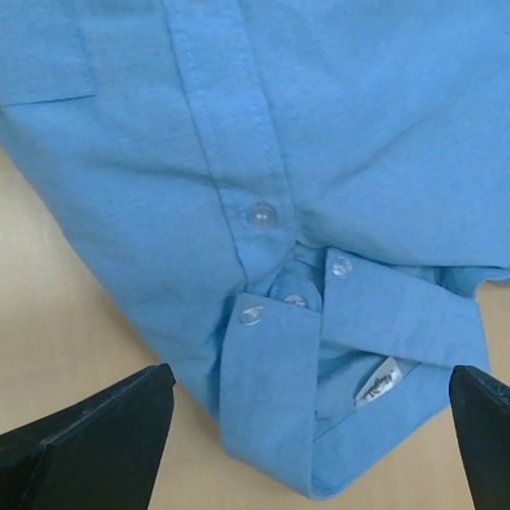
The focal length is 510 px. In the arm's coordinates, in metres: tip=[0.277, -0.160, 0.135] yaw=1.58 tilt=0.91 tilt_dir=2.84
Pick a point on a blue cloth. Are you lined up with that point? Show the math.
Blue cloth: at (291, 181)
Where the gripper would land, going straight down: (247, 348)
Gap right in the picture ≈ 0.018 m
Gap up in the picture ≈ 0.074 m
Picture right, in the arm's axes = (cos(yaw), sin(yaw)) = (cos(1.58), sin(1.58)) = (-0.009, 1.000)
Picture up, in the arm's axes = (-sin(yaw), cos(yaw)) = (-1.000, -0.009)
Move = gap right × picture right + gap up × picture up = 0.018 × (-0.009, 1.000) + 0.074 × (-1.000, -0.009) = (-0.074, 0.017) m
Goal = tip + move = (0.277, -0.160) + (-0.074, 0.017) = (0.203, -0.143) m
Distance to move = √((-0.074)² + 0.017²) = 0.076 m
Lined up (within 0.02 m)? 0.076 ≥ 0.02, so no
